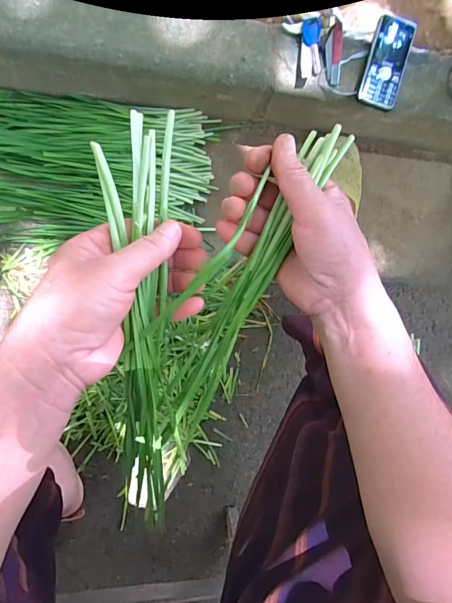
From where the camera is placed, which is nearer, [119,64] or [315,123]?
[119,64]

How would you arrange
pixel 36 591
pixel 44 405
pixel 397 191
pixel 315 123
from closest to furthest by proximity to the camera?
pixel 44 405, pixel 36 591, pixel 315 123, pixel 397 191

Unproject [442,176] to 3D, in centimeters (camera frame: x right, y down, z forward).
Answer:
(41.5, -24.0, 76.9)

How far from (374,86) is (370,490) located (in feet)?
1.78

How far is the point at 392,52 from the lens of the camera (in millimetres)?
571

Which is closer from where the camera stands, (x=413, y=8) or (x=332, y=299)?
(x=332, y=299)

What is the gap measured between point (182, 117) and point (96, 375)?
0.54 meters

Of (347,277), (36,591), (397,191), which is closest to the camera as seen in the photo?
(347,277)

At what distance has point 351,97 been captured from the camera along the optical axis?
596 millimetres

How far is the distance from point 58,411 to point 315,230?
0.19 metres

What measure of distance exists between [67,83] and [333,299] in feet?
1.86

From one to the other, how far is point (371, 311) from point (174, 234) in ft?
0.47

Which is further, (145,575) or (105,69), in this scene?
(145,575)

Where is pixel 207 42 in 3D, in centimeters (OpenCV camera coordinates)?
(-2.6, -36.0, 55.7)

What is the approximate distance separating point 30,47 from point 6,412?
21.14 inches

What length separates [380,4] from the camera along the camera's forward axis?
2.184 feet

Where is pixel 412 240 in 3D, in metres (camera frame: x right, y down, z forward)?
(0.354, -0.115, 0.758)

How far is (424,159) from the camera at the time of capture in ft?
2.53

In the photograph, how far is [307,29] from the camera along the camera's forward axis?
56.0 centimetres

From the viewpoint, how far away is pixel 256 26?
56.7 cm

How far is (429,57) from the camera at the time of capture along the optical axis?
604mm

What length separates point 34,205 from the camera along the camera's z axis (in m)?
0.65

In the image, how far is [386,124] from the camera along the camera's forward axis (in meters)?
0.67
